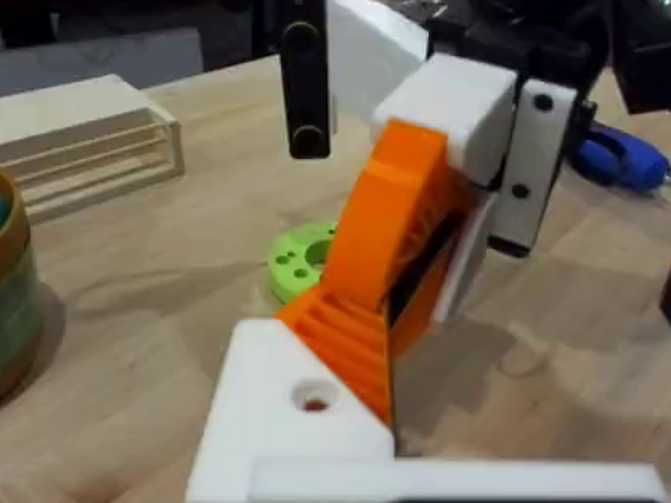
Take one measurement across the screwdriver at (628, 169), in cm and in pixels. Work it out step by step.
Physical size: about 4.6 cm
Endpoints: (622, 186), (641, 140)
Size in pixels = sqrt((641 - 622)^2 + (186 - 140)^2) = 50 px
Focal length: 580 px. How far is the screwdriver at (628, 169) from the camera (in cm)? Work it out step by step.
Distance = focal length * physical size / size in pixels = 580 * 4.6 / 50 = 53.4 cm
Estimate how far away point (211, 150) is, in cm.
55.1
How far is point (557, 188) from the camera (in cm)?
56.4
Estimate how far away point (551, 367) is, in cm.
38.4
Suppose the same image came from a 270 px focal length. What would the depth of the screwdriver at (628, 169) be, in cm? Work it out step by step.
Distance = focal length * physical size / size in pixels = 270 * 4.6 / 50 = 24.8 cm
